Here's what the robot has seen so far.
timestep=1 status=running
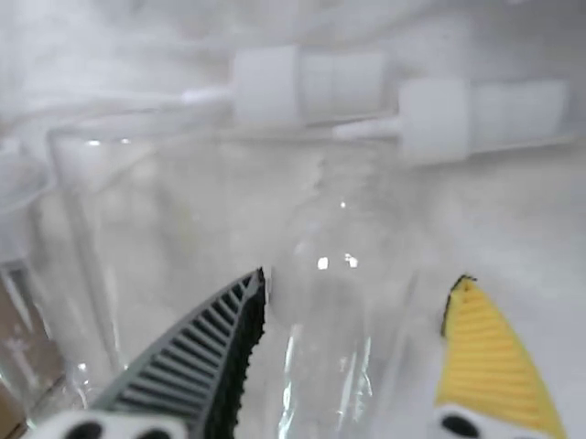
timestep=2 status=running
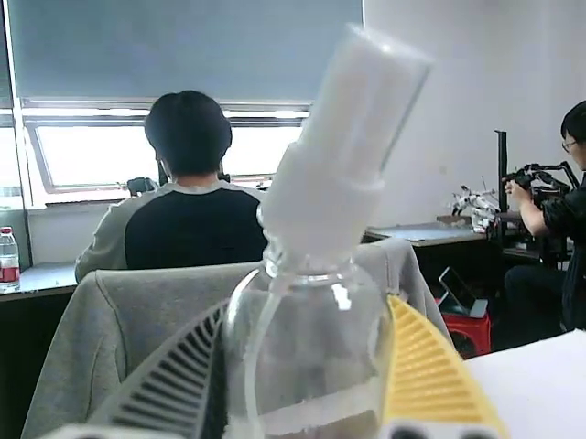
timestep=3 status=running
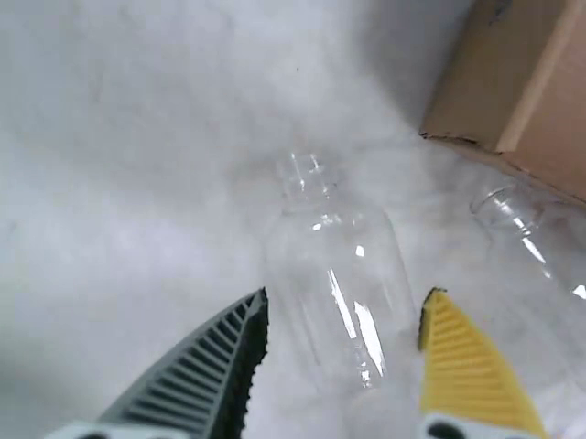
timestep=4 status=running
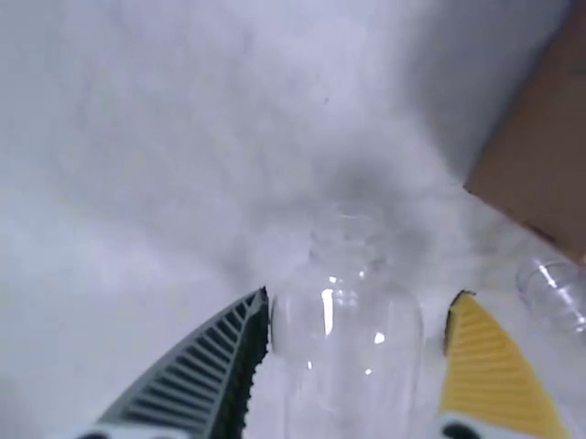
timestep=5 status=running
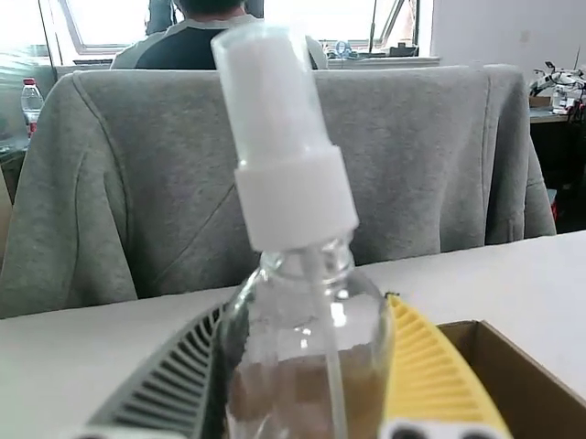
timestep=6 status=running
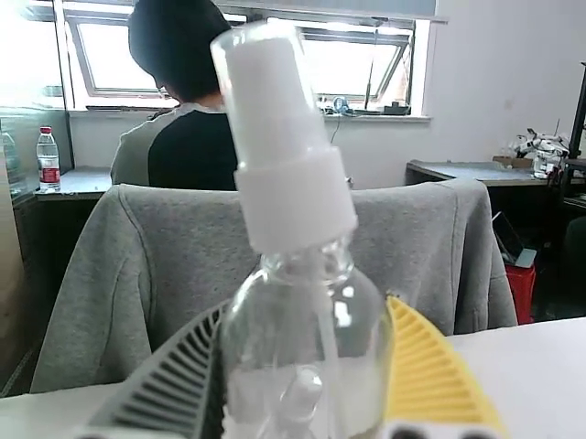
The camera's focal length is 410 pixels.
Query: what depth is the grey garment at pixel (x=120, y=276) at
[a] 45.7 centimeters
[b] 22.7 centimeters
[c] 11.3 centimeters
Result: [a]
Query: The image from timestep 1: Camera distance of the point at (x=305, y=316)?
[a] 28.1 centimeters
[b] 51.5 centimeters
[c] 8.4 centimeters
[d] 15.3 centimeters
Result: [d]
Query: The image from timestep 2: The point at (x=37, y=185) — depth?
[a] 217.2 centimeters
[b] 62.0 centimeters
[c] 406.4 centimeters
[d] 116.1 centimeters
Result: [a]
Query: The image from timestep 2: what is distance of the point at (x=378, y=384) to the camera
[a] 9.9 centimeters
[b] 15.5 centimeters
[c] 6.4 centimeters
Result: [a]
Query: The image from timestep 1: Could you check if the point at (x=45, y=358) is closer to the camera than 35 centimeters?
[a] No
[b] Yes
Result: [b]
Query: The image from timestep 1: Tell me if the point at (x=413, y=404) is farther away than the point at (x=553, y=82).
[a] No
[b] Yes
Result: [b]
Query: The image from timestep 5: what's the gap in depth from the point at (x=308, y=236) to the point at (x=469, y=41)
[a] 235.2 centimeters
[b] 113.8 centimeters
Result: [a]
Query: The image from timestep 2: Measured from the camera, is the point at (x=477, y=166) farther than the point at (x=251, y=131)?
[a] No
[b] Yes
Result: [b]
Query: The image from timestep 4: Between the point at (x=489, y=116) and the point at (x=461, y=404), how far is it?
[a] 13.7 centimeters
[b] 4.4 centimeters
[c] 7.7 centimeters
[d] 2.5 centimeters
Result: [c]
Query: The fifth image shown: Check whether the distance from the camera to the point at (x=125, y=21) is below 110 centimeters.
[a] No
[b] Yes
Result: [a]
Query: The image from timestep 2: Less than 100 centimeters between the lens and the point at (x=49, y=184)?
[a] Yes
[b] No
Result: [b]
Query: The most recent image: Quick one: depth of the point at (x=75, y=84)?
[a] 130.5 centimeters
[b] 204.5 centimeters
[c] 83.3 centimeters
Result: [b]
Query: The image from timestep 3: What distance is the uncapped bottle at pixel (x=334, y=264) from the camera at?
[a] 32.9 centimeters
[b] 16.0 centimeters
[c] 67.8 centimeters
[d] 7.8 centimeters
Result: [b]
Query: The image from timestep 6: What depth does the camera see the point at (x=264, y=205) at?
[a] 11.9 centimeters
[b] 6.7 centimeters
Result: [a]
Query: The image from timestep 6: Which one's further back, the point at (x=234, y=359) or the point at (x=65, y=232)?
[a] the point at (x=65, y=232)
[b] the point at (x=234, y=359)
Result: [a]
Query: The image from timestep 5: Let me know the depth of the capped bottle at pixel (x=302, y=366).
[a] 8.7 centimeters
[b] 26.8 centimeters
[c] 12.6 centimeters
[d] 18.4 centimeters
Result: [c]
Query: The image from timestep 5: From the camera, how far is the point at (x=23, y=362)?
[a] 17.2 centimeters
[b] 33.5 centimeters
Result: [b]
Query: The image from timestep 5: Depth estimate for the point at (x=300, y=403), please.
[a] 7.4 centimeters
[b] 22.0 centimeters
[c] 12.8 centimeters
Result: [c]
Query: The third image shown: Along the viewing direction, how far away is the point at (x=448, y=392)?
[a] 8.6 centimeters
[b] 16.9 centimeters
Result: [a]
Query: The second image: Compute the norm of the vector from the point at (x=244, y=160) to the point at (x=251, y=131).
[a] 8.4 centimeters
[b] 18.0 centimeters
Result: [b]
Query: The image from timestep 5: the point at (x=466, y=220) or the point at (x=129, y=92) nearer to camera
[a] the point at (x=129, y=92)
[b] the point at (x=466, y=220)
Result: [a]
